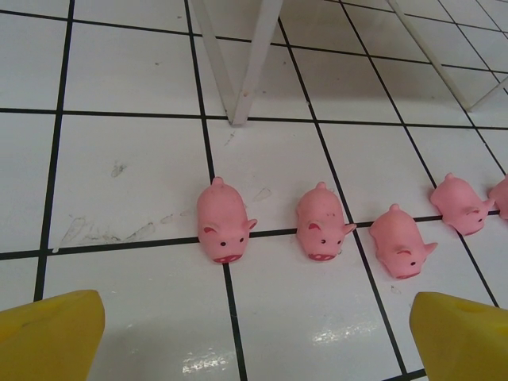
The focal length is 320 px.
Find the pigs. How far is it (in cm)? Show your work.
Location: (224, 222)
Edges: (197, 202), (247, 244)
Span in pixels = sqrt((247 - 197)^2 + (244 - 202)^2) = 65 px
True span: about 3.9 cm
Depth = focal length * true span / span in pixels = 320 * 3.9 / 65 = 19.2 cm
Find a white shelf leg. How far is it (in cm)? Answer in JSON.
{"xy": [255, 67], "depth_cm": 20.2}
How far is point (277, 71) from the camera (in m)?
0.298
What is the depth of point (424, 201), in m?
0.266
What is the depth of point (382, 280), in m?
0.218
